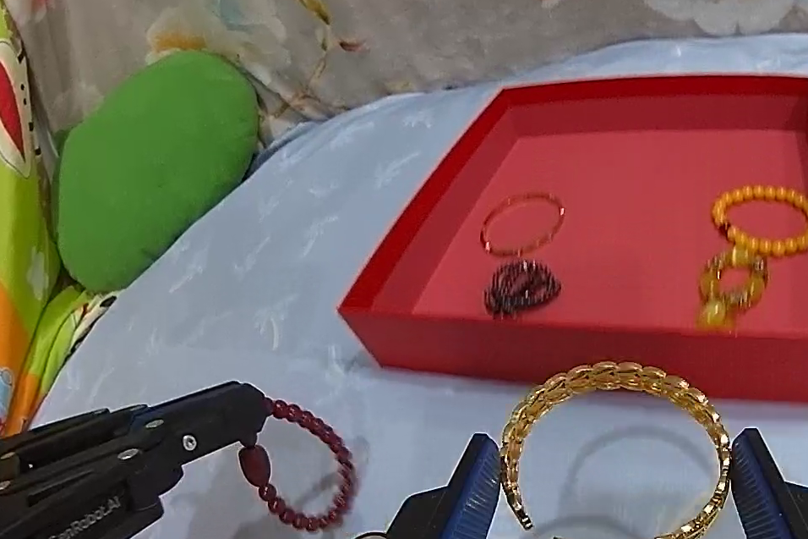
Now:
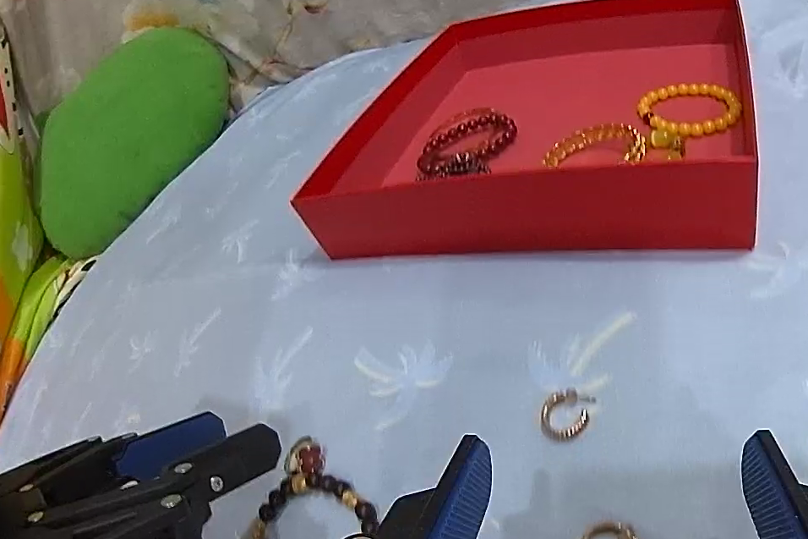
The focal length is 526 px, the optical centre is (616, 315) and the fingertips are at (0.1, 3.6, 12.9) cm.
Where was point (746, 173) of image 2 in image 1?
out of view
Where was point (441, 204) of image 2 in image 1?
[506, 338]
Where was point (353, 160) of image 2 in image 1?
[400, 256]
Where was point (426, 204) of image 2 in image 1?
[489, 336]
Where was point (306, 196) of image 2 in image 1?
[352, 306]
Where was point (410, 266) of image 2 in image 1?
[471, 392]
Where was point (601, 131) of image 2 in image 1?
[675, 243]
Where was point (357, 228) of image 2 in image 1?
[411, 344]
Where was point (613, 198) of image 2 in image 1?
[704, 354]
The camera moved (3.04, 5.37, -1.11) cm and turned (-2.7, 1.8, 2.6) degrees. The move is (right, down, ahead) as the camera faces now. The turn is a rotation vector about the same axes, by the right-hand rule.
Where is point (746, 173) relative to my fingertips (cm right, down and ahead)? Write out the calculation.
In image 1: out of view, so can't triangulate
Depth by eye ≈ 19.3 cm
Right of the camera ≈ 5.0 cm
Down from the camera ≈ -5.5 cm
Offset = (right, down, depth) − fingertips = (5.0, -5.5, 19.3) − (0.1, 3.6, 12.9) = (4.9, -9.1, 6.4) cm
Between the fingers? no
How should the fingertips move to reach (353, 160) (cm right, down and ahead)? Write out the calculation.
In image 1: (400, 256)
Lens distortion: too large to triangulate
Depth by eye ≈ 28.9 cm
Right of the camera ≈ -16.5 cm
Down from the camera ≈ -9.7 cm
Offset = (right, down, depth) − fingertips = (-16.5, -9.7, 28.9) − (0.1, 3.6, 12.9) = (-16.6, -13.3, 16.0) cm
Between the fingers? no
